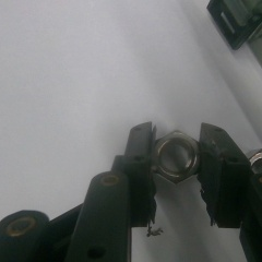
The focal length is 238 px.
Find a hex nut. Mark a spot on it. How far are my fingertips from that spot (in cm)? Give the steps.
Where the fingertips would meet: at (171, 144), depth ≈ 11.2 cm
Hex nut: at (175, 156), depth ≈ 10.0 cm
Ahead = object depth − fingertip depth = 10.0 − 11.2 = -1.2 cm
Right of the fingertips ≈ 0.1 cm
Down from the fingertips ≈ 0.4 cm
Total distance = √(ahead² + right² + down²) = √((-1.2)² + 0.1² + 0.4²) = 1.3 cm
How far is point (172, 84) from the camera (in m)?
0.120
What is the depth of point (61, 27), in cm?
12.6
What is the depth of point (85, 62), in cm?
12.3
